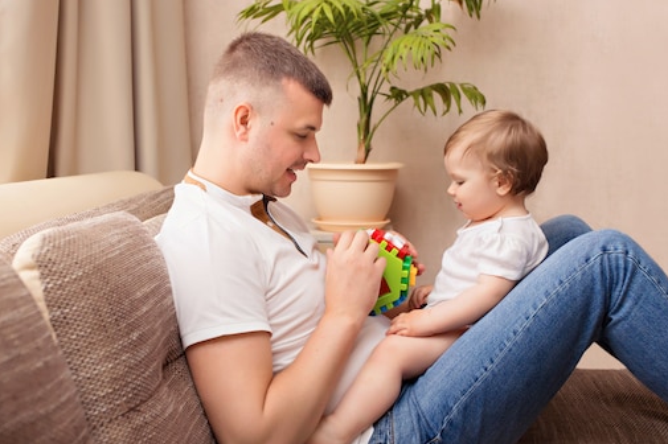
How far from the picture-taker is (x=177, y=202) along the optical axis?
4.20 ft

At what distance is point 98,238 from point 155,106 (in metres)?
1.55

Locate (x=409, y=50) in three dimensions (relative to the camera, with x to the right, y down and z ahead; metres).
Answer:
(0.25, -0.57, 2.47)

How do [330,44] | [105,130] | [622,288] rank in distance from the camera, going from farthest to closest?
1. [330,44]
2. [105,130]
3. [622,288]

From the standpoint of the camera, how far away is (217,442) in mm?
1122

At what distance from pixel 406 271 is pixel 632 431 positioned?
1.75ft

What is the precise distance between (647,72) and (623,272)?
178cm

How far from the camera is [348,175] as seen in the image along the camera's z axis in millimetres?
2476

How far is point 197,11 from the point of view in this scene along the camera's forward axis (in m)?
2.87

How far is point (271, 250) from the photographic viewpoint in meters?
1.26

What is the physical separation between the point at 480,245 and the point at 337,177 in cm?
100

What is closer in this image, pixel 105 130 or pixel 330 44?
pixel 105 130

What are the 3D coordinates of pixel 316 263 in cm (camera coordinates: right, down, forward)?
(-3, 8, 137)

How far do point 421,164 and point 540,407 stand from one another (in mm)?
1701

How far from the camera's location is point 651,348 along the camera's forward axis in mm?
1198

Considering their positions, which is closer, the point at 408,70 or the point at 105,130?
the point at 105,130

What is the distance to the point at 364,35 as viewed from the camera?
2546 mm

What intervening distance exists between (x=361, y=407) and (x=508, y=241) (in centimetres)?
50

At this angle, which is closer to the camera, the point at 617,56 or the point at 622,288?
the point at 622,288

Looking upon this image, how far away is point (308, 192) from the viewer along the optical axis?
2962 mm

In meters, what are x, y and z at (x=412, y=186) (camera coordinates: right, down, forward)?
(0.30, -0.14, 2.89)

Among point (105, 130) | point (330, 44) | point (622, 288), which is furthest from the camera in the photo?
point (330, 44)

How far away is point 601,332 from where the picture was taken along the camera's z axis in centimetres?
124
